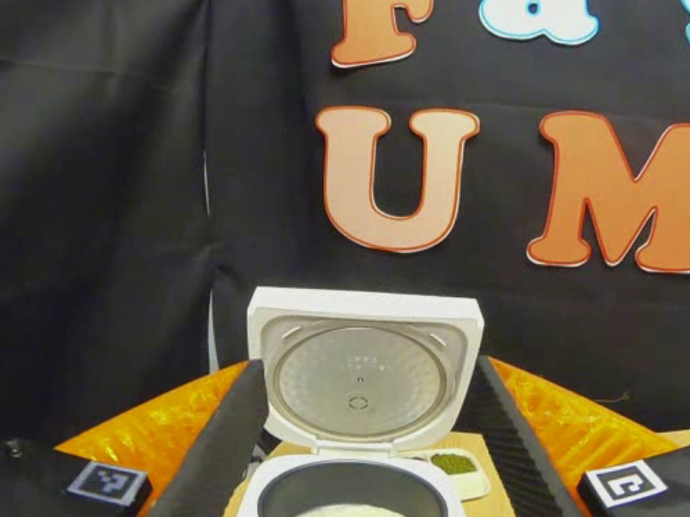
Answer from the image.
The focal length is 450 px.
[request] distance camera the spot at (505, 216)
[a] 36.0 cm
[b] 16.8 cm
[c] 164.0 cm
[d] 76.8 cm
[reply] d
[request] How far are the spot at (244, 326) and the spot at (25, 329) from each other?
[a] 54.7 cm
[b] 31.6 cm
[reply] a
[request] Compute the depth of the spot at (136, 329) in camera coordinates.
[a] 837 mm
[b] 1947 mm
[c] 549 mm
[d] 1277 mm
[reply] a
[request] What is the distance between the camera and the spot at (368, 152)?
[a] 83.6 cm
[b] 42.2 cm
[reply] a
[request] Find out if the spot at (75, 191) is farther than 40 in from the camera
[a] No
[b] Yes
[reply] a
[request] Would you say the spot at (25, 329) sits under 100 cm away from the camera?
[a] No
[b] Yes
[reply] b
